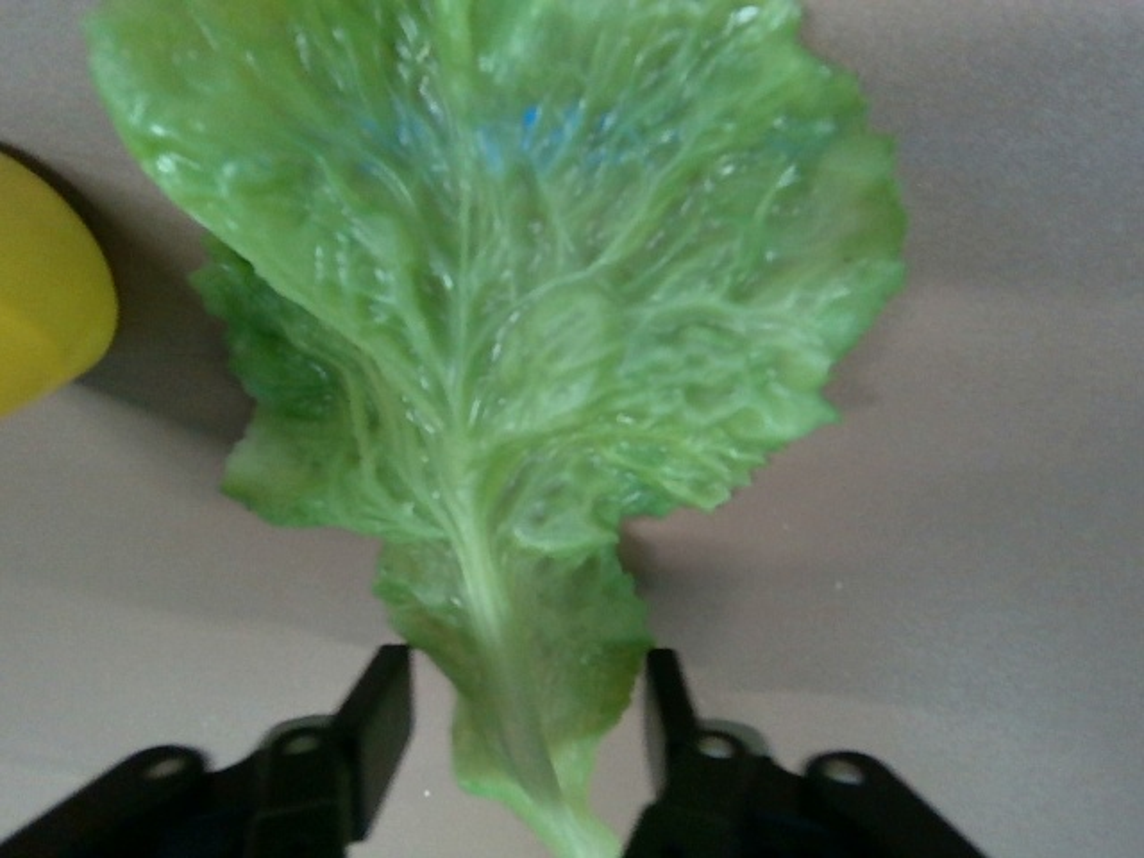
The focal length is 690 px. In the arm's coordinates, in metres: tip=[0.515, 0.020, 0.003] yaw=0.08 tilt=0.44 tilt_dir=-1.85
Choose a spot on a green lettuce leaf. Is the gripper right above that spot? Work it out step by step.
Green lettuce leaf: pixel (555, 254)
Where the gripper would land: (531, 683)
Error right in the picture ≈ 0.010 m
Error up in the picture ≈ 0.106 m
Picture right, in the arm's axes = (cos(yaw), sin(yaw)) = (cos(0.08), sin(0.08)) = (0.997, 0.080)
Picture up, in the arm's axes = (-sin(yaw), cos(yaw)) = (-0.080, 0.997)
Move = error right × picture right + error up × picture up = 0.010 × (0.997, 0.080) + 0.106 × (-0.080, 0.997) = (0.001, 0.106) m
New position = tip + move = (0.515, 0.020) + (0.001, 0.106) = (0.516, 0.126) m
Distance to move = √(0.001² + 0.106²) = 0.106 m
Lined up (within 0.02 m)? 0.106 ≥ 0.02, so no
